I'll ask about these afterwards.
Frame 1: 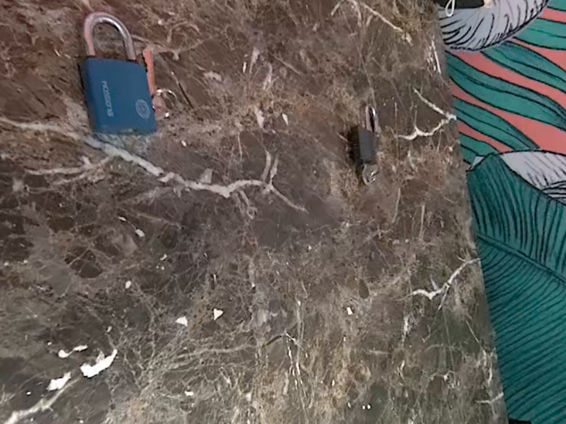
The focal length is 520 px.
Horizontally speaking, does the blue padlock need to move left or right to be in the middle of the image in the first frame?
right
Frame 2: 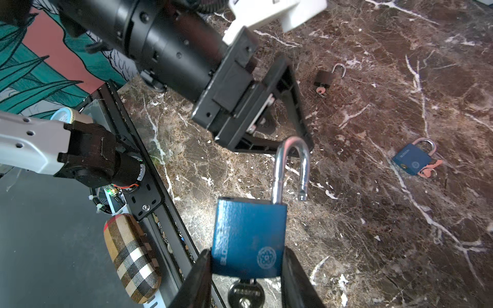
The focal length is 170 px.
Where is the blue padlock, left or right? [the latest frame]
right
